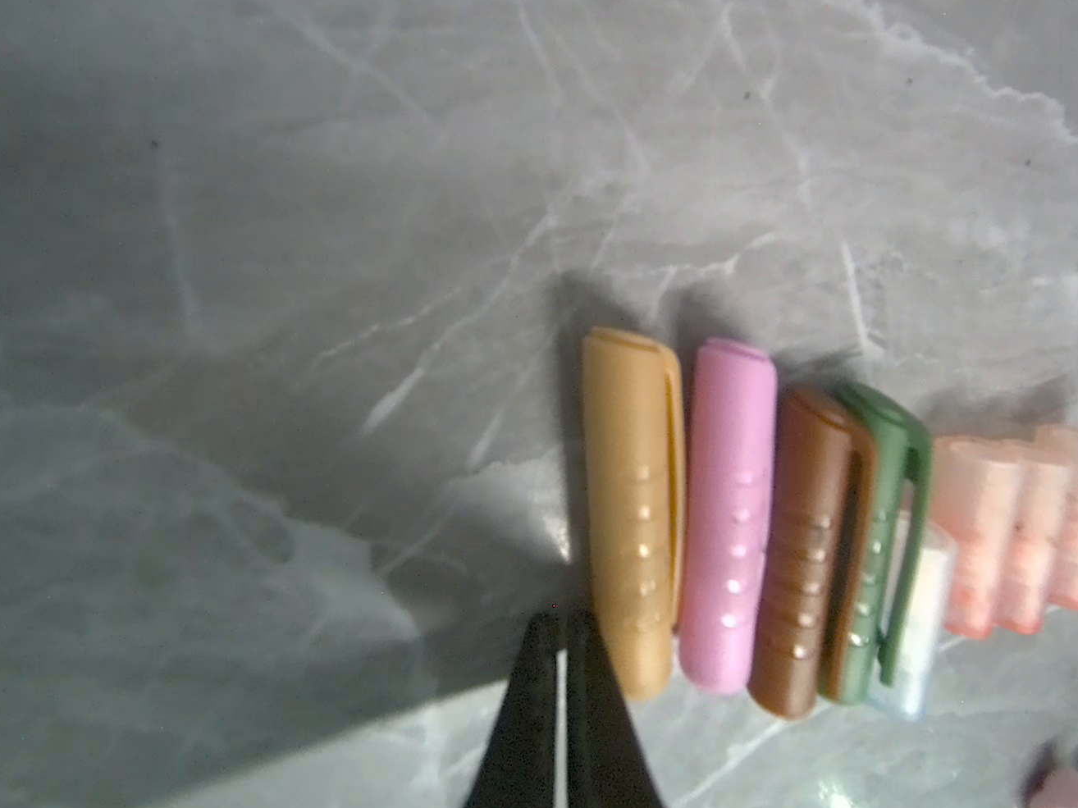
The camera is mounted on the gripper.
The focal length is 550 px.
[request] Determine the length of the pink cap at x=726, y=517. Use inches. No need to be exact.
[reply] about 2 inches
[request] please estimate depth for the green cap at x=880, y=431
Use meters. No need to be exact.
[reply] about 0.09 meters
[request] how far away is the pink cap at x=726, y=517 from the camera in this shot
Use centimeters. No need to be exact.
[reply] about 9 centimeters
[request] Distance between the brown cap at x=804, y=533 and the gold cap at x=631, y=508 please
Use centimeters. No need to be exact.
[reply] about 3 centimeters
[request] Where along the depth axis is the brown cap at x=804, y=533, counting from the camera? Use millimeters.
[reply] about 93 millimeters
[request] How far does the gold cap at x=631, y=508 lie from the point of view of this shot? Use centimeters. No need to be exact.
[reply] about 8 centimeters
